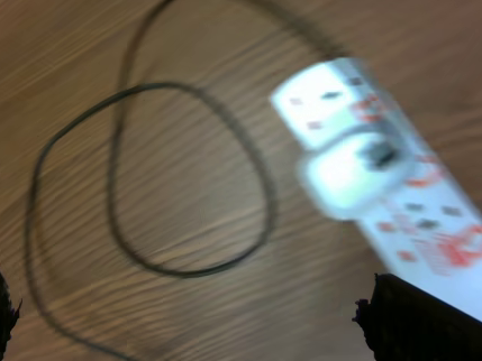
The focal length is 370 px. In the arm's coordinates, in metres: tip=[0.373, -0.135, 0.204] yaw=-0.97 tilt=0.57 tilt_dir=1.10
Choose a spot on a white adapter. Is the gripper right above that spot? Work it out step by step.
White adapter: pixel (380, 183)
Spot straight below the gripper: (274, 216)
Error right in the image: about 0.069 m
Error up in the image: about 0.028 m
Image right, in the arm's axes = (cos(yaw), sin(yaw)) = (cos(-0.97), sin(-0.97)) = (0.565, -0.825)
Image up, in the arm's axes = (-sin(yaw), cos(yaw)) = (0.825, 0.565)
Move = error right * image right + error up * image up = 0.069 * (0.565, -0.825) + 0.028 * (0.825, 0.565) = (0.062, -0.041) m
Goal = tip + move = (0.373, -0.135) + (0.062, -0.041) = (0.435, -0.176) m
Distance to move = sqrt(0.062^2 + (-0.041)^2) = 0.074 m
Lined up (within 0.02 m)? 0.074 >= 0.02, so no
